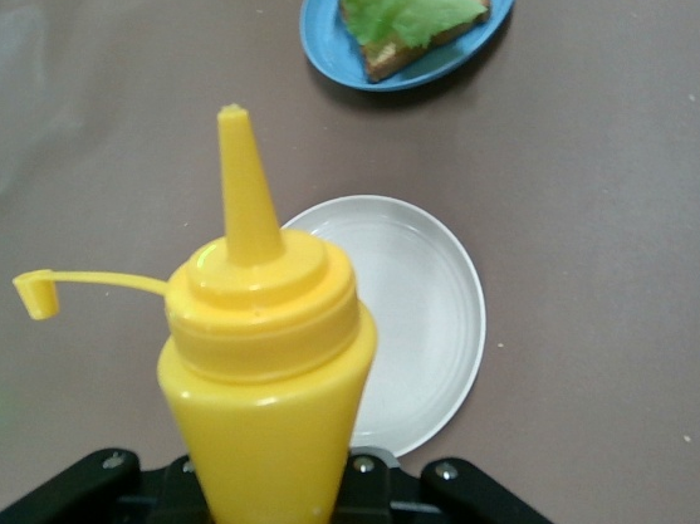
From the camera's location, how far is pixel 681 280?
311mm

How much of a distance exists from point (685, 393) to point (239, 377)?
0.309 metres

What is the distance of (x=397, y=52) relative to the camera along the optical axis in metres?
0.406

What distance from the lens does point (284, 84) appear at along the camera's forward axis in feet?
1.552

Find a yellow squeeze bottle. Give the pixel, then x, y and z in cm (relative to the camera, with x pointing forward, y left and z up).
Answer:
[264,376], at (8.8, 1.6, -2.1)

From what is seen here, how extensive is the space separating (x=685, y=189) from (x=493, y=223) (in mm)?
124

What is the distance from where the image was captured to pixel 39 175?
581 millimetres

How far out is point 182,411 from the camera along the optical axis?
0.300 ft

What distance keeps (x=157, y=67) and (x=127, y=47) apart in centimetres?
7.0

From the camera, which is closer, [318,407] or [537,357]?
[318,407]

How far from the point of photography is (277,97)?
474mm

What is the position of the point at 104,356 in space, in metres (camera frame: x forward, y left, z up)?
(0.469, 0.239, -0.092)

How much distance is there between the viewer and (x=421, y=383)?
0.346 meters

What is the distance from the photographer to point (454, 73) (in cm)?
40.8

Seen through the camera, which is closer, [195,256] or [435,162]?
[195,256]

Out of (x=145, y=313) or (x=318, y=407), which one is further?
(x=145, y=313)

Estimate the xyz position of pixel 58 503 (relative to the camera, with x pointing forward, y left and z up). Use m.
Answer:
(0.093, 0.056, -0.047)

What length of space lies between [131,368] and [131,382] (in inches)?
0.50
